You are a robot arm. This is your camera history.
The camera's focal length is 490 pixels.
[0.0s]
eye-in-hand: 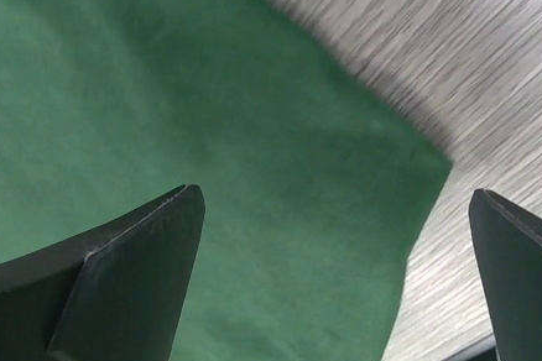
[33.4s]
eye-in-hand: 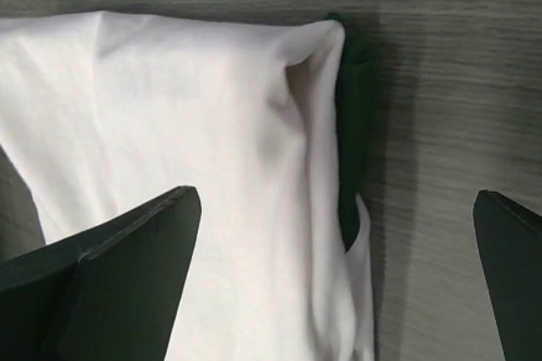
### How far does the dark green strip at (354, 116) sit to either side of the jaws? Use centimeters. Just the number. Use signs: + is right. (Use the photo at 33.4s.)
+0.7

